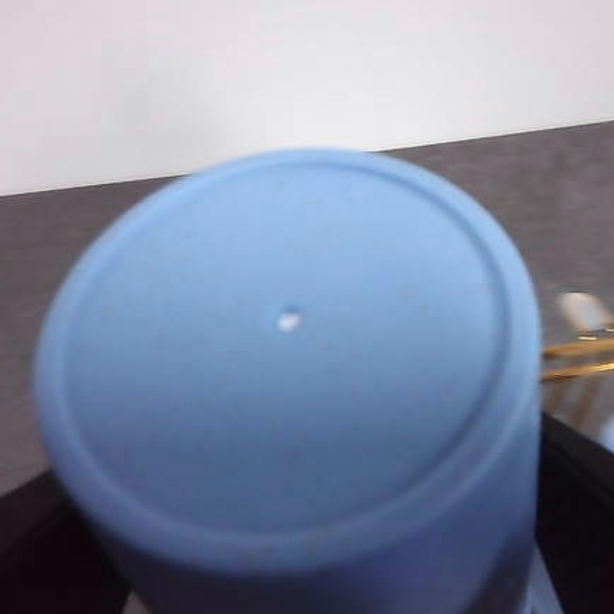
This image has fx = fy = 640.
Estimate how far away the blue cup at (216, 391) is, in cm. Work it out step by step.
Real size: about 5.9 cm
Edge pixels: (36, 391), (538, 391)
Apparent size = 538 - 36 = 502 px
Distance from the camera = focal length * real size / apparent size = 640 * 5.9 / 502 = 7.5 cm
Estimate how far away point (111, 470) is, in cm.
7.0
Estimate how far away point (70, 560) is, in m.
0.092
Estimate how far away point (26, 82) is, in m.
0.550
